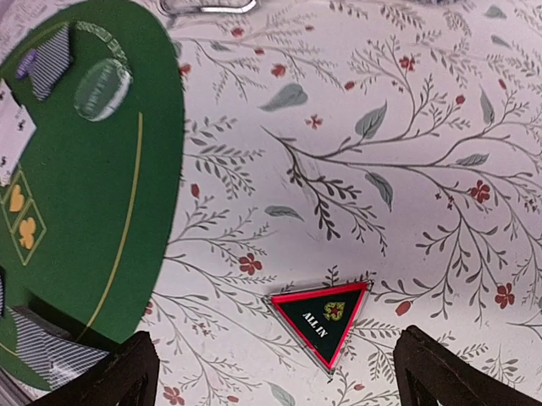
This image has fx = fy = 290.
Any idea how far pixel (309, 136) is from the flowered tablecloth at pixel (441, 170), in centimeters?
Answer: 9.2 cm
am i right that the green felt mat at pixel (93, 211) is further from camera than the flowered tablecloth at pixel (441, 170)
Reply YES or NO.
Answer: YES
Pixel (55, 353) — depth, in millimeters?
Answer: 166 mm
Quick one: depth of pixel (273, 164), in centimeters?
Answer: 18.6 cm
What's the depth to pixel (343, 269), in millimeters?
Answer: 170 mm
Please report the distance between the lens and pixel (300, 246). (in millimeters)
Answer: 176 mm
